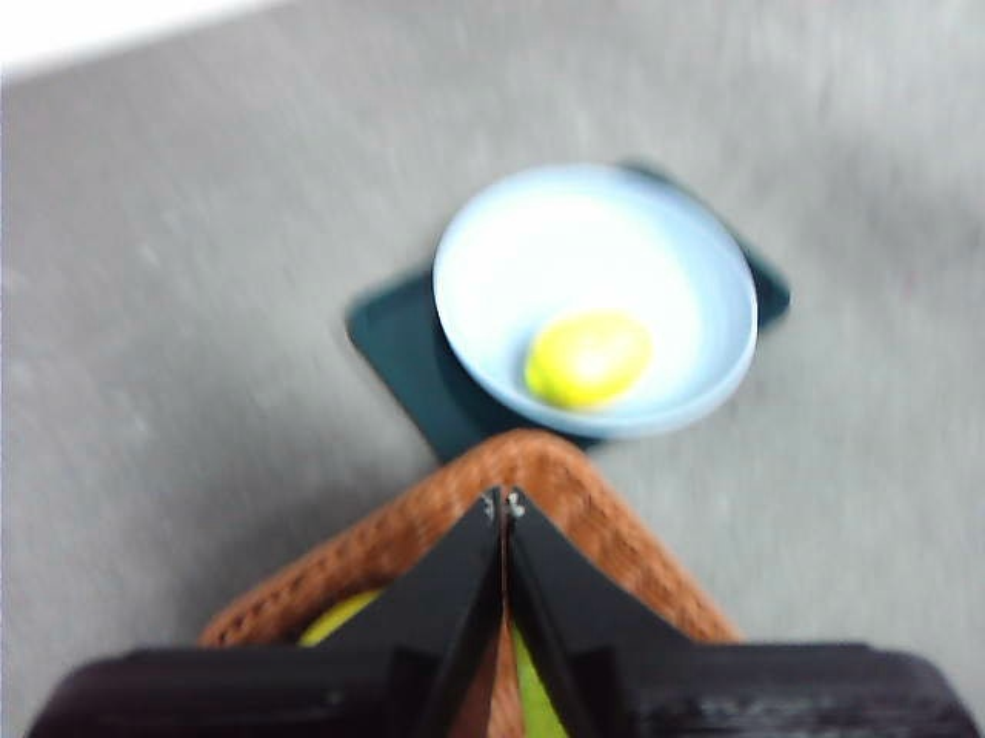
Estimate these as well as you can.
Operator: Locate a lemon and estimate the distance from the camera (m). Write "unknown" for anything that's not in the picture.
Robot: <588, 355>, 0.38 meters
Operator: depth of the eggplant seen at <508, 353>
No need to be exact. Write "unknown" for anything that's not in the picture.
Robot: unknown
